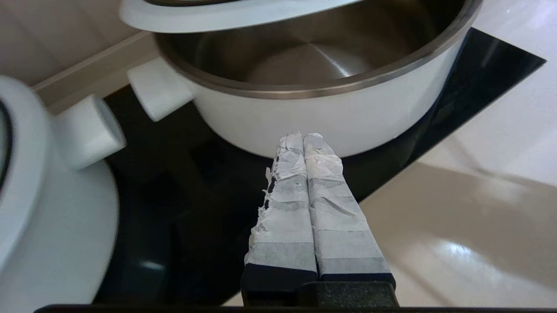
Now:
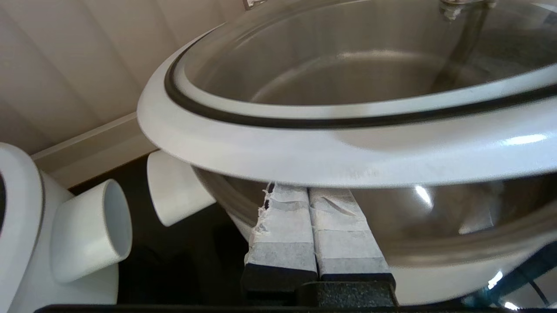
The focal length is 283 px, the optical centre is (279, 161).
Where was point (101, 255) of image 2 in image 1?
[103, 146]
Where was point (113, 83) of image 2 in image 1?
[72, 22]
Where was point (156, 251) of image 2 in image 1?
[143, 161]
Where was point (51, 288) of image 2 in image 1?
[66, 171]
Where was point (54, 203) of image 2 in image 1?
[49, 114]
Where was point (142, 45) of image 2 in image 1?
out of view
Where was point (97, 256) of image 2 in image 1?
[99, 147]
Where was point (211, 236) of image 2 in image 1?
[191, 143]
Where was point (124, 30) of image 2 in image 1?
out of view
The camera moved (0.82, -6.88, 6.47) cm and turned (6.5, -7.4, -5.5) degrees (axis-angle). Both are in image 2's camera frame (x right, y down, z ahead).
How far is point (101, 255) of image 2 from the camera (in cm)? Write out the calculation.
Match in image 1: (103, 146)
Lens distortion: small
Without the rotation = (103, 146) rotated by (-6.5, 7.4, 5.5) degrees = (151, 164)
Disparity in y = 164 - 255 = -91 px
Pixels from centre = 164 - 161 = 3 px
Depth = (focal length * move down - pixels from centre * move ahead) / disparity = (283 * (-6.88) - 3 * 6.47) / (-91) = (-1947.04 - 19.41) / (-91) = -1966.45 / (-91) = 21.6 cm
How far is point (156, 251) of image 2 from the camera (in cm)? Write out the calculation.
Match in image 1: (143, 161)
Lens distortion: small
Without the rotation = (143, 161) rotated by (-6.5, 7.4, 5.5) degrees = (184, 182)
Disparity in y = 182 - 251 = -69 px
Pixels from centre = 182 - 161 = 21 px
Depth = (focal length * move down - pixels from centre * move ahead) / disparity = (283 * (-6.88) - 21 * 6.47) / (-69) = (-1947.04 - 135.87) / (-69) = -2082.91 / (-69) = 30.2 cm
